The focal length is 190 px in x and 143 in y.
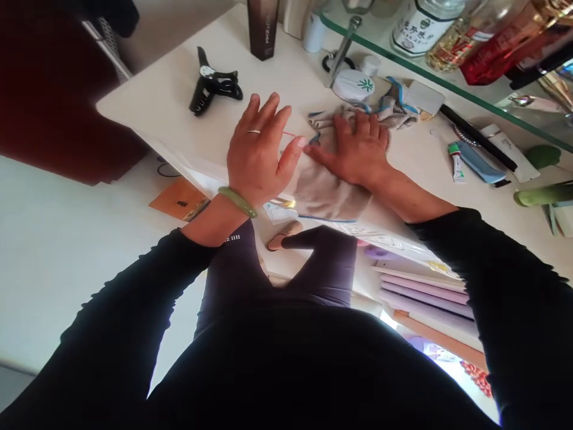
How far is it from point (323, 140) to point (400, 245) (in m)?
0.313

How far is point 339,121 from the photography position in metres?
0.293

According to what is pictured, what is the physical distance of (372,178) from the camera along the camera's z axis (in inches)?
9.49

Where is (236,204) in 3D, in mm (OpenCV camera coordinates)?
(-59, -17, 225)

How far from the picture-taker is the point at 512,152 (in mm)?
350

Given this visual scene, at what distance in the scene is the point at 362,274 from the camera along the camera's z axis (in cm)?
105.8

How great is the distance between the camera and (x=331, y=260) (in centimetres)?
53.3

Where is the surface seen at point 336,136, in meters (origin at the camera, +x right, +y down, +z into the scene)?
(0.079, -0.160, 0.287)

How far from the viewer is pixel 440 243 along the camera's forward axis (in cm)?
22.9

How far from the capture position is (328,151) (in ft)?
0.933

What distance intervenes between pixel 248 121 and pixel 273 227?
785mm

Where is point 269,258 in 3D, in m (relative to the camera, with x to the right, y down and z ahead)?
(-0.083, 0.295, 0.945)

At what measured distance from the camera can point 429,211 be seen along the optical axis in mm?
220

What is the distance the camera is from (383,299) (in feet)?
3.188
